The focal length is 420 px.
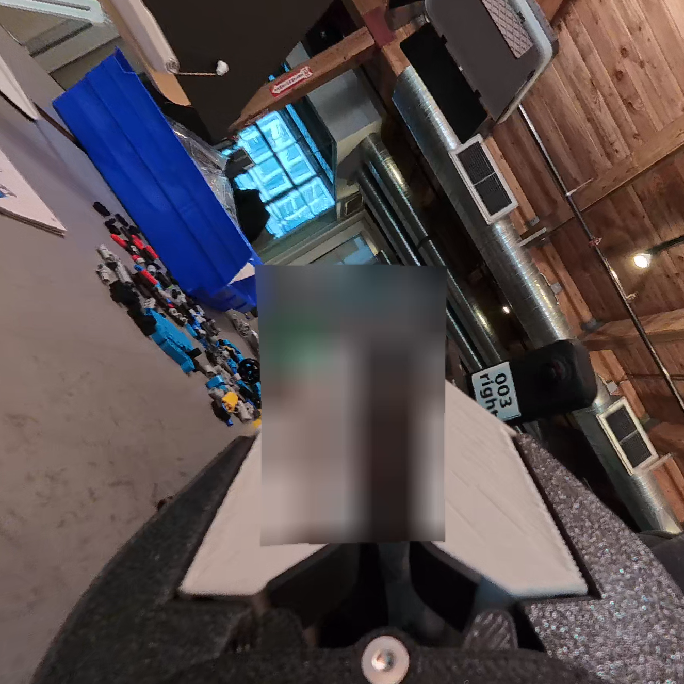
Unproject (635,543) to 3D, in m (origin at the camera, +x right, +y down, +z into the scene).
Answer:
(0.050, 0.035, 0.061)

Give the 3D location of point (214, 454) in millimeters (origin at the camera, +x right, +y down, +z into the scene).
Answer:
(-92, 89, 316)

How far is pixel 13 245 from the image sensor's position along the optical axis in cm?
26.1

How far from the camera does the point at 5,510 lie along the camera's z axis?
5.47 inches

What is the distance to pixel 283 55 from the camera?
59.4cm

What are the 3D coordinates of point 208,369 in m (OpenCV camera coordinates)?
(-0.125, 0.034, 0.422)

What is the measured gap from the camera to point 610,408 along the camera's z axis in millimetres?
3546

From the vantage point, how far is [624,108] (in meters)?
2.911

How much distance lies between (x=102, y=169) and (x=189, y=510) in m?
0.604

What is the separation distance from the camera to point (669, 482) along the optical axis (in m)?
3.837

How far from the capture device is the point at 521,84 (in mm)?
759

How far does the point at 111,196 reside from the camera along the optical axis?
0.554m

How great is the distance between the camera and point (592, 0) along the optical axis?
9.194ft
